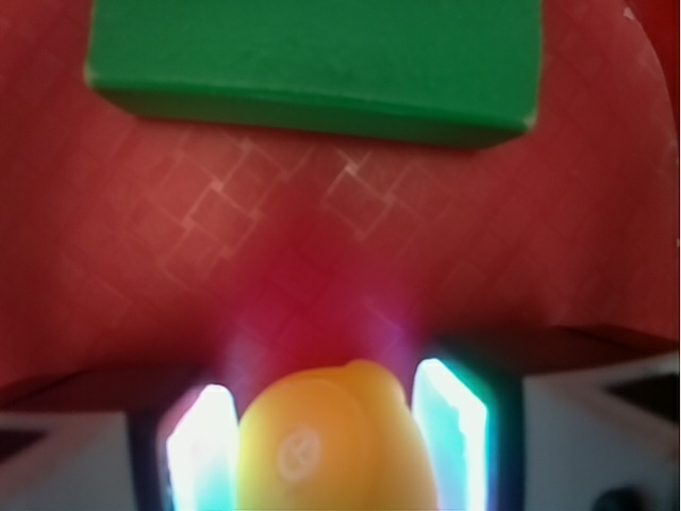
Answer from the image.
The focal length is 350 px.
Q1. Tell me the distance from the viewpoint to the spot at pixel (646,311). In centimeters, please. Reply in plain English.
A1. The distance from the camera to the spot at pixel (646,311) is 7.7 centimeters.

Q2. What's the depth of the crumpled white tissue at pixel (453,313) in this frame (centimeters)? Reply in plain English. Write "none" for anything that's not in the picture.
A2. none

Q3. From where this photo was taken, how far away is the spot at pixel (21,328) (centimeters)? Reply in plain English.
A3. Looking through the camera, the spot at pixel (21,328) is about 6.6 centimeters away.

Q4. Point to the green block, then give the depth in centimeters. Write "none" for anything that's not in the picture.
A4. (319,59), 5.1 centimeters

